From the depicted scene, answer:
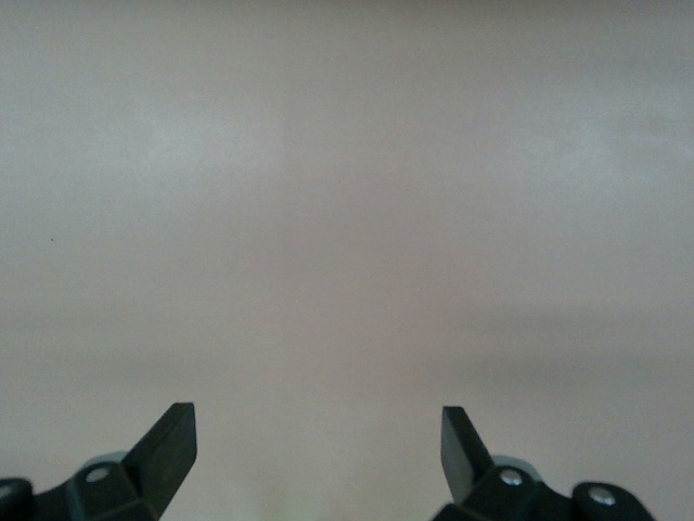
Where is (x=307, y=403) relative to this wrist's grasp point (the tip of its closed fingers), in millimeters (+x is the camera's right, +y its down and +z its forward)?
(-53, 152, 466)

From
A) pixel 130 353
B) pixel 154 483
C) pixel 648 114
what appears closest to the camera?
pixel 154 483

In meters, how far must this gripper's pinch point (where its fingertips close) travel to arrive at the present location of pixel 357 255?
0.439

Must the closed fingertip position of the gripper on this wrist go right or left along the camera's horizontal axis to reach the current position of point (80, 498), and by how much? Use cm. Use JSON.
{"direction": "left", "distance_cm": 5.3}

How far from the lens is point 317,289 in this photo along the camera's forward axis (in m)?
0.606

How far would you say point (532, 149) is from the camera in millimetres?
570

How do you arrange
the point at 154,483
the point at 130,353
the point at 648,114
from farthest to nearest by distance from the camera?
1. the point at 130,353
2. the point at 648,114
3. the point at 154,483

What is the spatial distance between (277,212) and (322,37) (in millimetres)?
242

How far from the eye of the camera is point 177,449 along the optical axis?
0.442 ft

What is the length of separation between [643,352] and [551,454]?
7.93 inches

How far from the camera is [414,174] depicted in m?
0.580

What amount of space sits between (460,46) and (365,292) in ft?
1.170

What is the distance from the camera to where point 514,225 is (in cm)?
58.4

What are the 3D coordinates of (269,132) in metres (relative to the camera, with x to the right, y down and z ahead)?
(-0.111, -0.178, 0.578)

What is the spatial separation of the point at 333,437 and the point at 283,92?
506mm

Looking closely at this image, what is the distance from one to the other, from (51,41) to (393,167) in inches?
19.66

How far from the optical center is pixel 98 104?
580 mm

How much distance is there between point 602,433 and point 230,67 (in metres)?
0.750

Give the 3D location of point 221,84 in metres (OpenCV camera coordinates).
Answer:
(-0.175, -0.244, 0.571)

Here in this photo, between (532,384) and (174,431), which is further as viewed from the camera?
(532,384)

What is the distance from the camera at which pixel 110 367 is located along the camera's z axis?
633mm

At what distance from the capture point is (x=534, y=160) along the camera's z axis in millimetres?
572

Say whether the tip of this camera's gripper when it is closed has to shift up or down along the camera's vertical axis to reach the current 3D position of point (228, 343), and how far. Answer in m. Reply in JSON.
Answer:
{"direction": "down", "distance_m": 0.061}

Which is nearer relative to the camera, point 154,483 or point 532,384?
point 154,483

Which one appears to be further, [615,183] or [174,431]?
[615,183]

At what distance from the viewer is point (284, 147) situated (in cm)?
58.0

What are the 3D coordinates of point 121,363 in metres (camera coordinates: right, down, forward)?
(-0.345, 0.153, 0.631)
